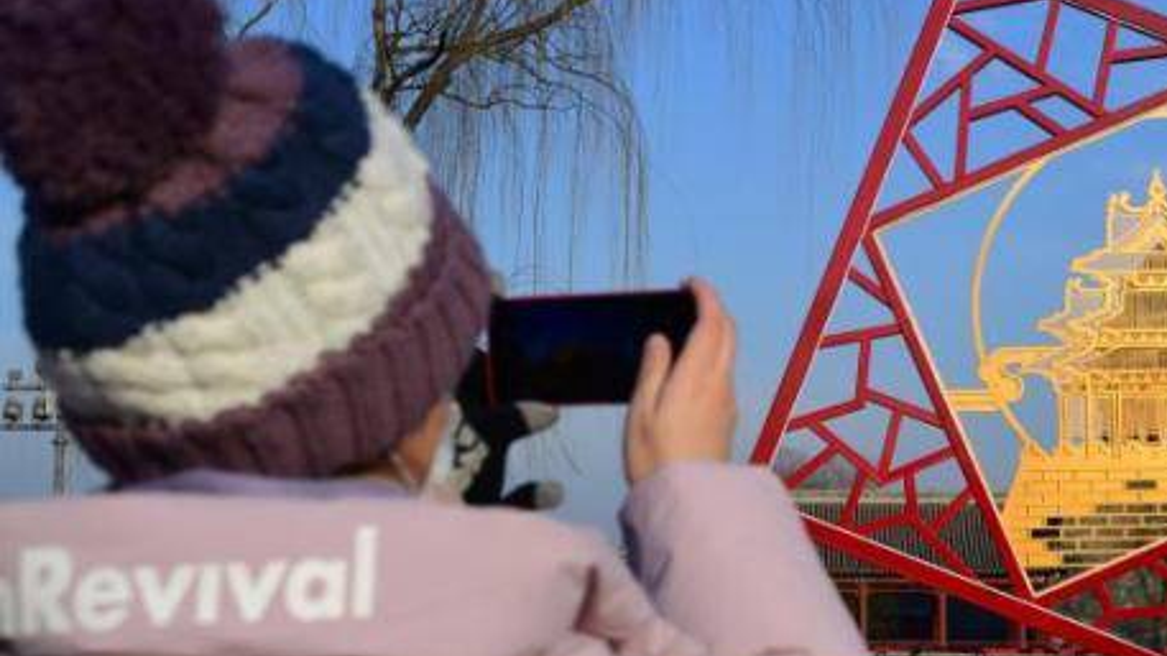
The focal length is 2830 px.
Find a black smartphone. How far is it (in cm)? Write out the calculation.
Position in the image: (578, 343)
Endpoints: (483, 366), (695, 315)
Size in the image = sqrt((695 - 483)^2 + (366 - 315)^2) = 218 px
Physical size: about 14.8 cm
Distance = focal length * physical size / size in the image = 2830 * 14.8 / 218 = 192.1 cm
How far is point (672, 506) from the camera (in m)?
1.90
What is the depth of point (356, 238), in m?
1.87
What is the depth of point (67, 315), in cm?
186.8
